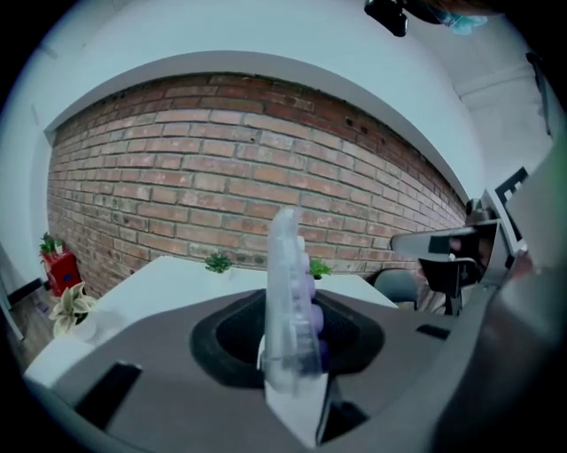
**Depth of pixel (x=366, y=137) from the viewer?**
43.4 centimetres.

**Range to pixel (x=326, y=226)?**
It's roughly 46.7 centimetres from the lens.

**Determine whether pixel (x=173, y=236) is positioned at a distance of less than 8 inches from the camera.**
No

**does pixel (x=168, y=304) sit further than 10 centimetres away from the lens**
Yes

